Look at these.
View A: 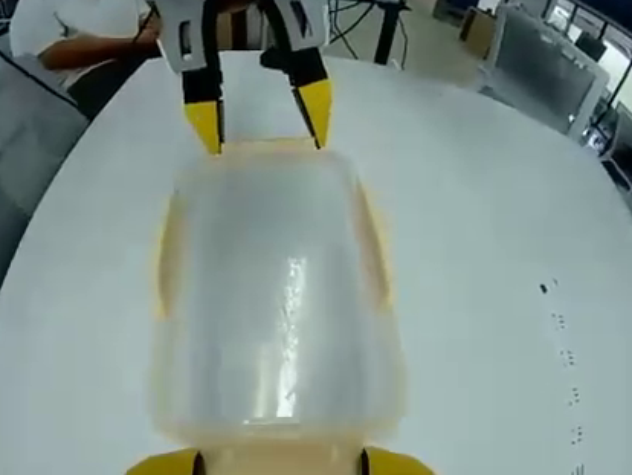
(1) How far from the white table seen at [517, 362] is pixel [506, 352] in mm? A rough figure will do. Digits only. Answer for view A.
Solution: 18
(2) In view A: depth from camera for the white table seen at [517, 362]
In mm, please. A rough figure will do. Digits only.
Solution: 241
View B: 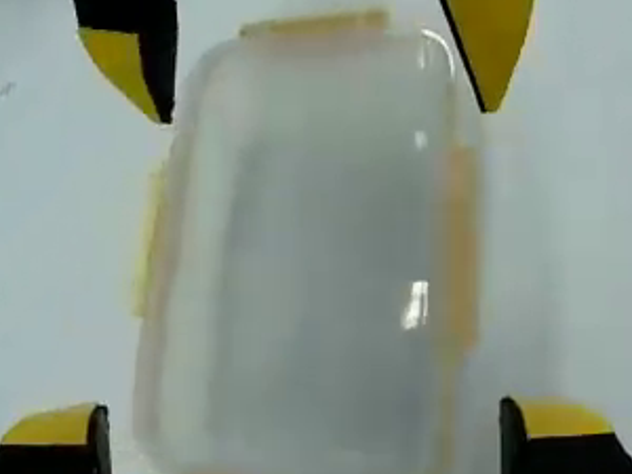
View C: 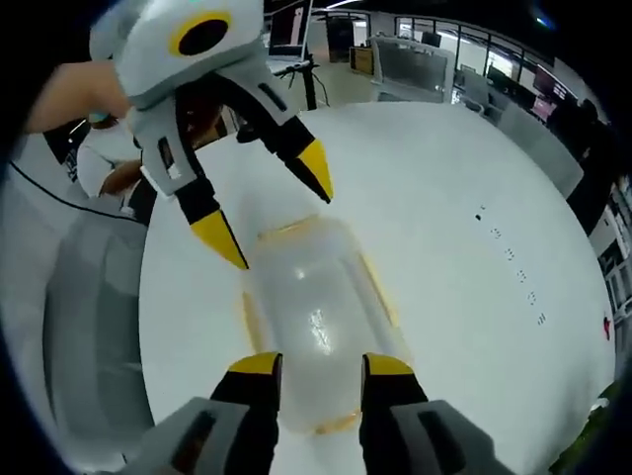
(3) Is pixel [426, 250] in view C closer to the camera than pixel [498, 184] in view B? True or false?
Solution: false
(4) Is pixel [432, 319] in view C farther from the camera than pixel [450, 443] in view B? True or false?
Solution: true
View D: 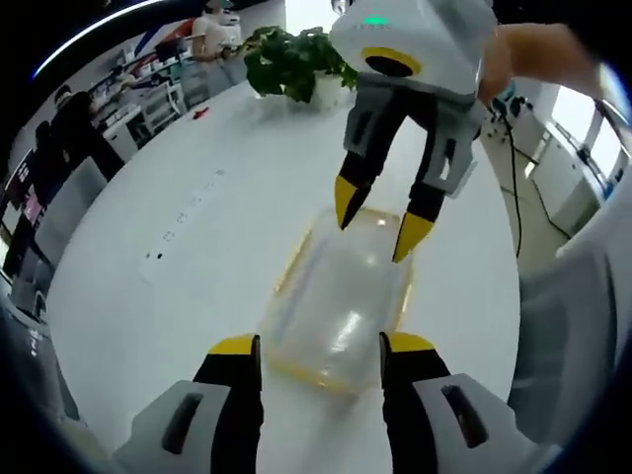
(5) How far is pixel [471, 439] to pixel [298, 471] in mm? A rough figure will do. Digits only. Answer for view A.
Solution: 179
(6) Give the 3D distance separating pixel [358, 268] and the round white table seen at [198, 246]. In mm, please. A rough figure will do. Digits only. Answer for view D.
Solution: 241
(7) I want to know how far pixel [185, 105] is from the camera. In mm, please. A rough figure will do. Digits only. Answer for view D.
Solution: 1484
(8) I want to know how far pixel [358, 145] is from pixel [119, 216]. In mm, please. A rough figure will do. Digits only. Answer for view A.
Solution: 280
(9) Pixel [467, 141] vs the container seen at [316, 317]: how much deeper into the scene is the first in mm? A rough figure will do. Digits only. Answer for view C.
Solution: 172
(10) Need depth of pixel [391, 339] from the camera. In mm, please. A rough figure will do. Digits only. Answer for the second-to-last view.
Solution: 202
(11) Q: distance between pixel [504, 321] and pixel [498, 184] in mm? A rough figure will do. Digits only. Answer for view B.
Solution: 64
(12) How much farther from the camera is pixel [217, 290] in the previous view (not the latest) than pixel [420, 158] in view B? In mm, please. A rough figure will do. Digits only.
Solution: 38
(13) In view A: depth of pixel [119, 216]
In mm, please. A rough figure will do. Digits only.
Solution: 275
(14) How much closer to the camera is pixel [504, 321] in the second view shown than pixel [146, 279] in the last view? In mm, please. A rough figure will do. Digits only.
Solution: 68
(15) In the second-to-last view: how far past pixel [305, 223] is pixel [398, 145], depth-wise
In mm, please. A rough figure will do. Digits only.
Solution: 88
